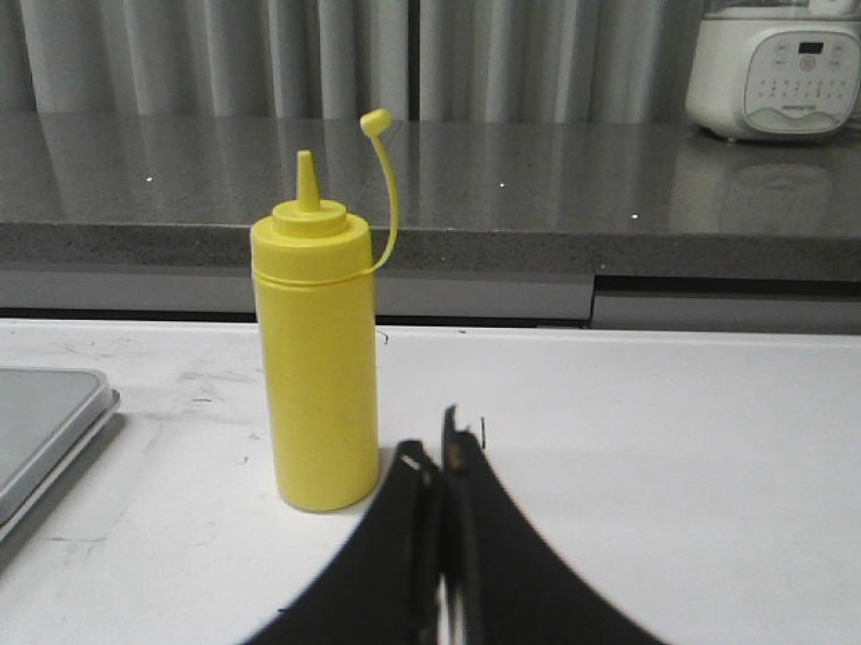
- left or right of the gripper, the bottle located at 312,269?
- left
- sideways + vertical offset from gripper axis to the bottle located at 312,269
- left by 2.3 in, down by 1.0 in
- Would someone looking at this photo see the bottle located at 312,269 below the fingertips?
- no
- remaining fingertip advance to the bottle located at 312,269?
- 8.2 in
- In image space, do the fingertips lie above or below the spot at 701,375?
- below
